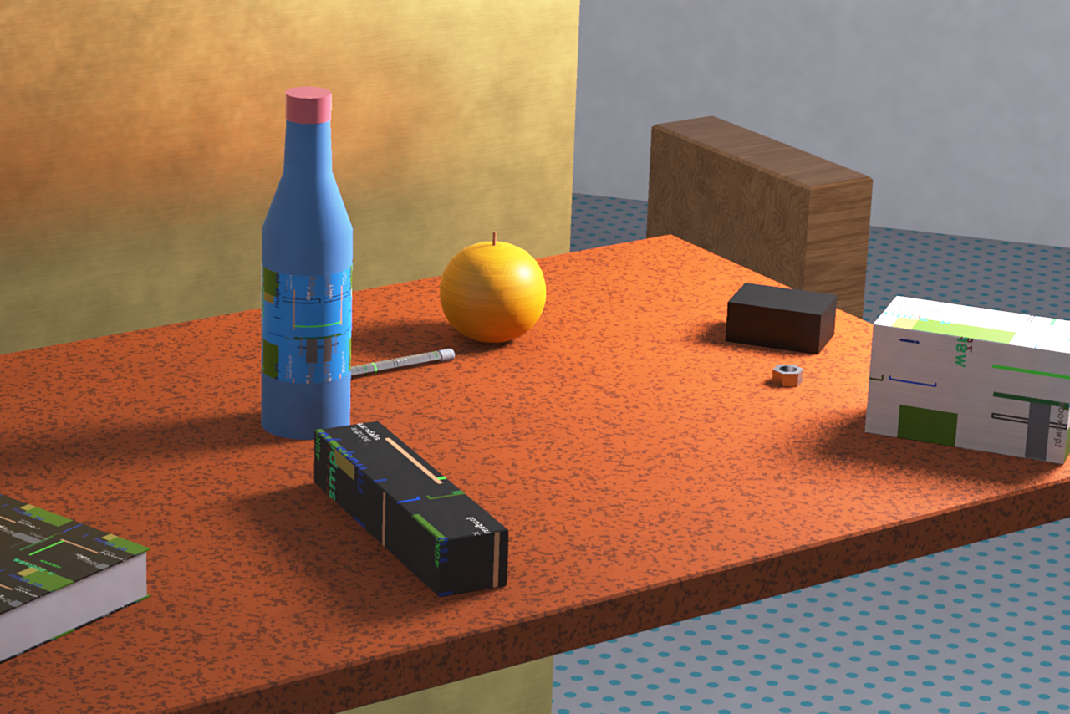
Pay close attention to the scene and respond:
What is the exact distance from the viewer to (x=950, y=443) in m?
2.032

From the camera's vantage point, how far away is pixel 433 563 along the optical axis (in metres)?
1.774

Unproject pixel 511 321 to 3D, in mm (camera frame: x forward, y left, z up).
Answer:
(2167, 17, 26)

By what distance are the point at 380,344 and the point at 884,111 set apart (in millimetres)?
2826

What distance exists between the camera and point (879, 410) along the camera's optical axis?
204.2 centimetres

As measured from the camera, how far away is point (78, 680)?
1.653 metres

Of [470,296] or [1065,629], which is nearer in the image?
[470,296]

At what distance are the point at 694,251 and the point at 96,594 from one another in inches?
32.51

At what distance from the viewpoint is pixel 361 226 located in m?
2.477

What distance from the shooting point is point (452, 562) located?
1769 millimetres

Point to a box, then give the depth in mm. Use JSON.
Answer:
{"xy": [411, 508], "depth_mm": 1803}

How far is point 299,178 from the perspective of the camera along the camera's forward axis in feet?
6.423

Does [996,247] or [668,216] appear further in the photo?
[996,247]

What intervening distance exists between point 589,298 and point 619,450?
316 mm

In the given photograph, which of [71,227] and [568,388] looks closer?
[568,388]

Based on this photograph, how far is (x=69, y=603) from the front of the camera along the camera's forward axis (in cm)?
170.7

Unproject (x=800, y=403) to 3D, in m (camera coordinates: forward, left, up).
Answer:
(2.102, -0.186, -0.032)

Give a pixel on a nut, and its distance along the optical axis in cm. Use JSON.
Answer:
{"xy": [787, 375], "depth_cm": 212.8}

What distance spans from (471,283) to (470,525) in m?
0.408
